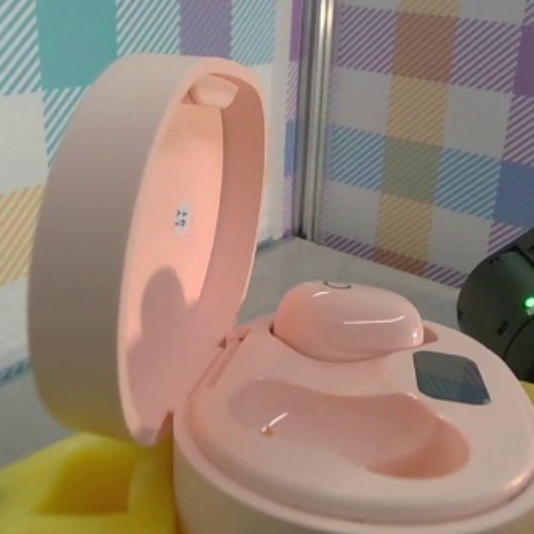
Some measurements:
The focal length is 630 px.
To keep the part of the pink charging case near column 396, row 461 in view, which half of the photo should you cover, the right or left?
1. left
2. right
1
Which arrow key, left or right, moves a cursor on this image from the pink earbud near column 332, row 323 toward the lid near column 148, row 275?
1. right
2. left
2
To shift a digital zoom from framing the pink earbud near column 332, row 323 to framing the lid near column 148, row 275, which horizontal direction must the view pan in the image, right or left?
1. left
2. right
1
